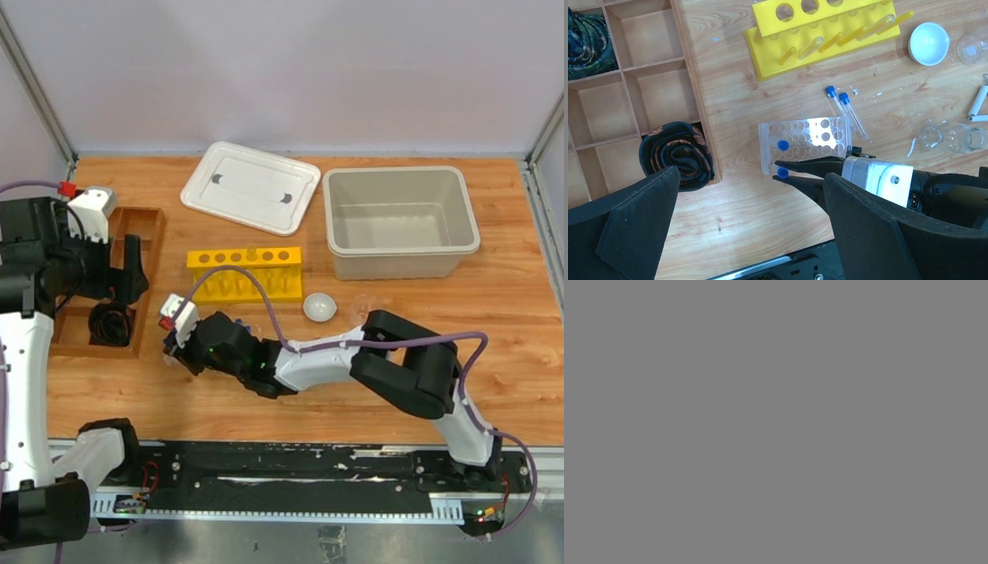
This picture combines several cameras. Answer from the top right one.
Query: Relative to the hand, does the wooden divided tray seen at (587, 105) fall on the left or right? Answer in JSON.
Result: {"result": "left"}
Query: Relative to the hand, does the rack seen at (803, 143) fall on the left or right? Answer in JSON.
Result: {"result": "right"}
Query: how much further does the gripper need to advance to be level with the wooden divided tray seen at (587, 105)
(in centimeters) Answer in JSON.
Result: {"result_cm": 18.7}
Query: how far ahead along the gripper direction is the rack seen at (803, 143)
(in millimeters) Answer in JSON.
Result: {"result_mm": 158}
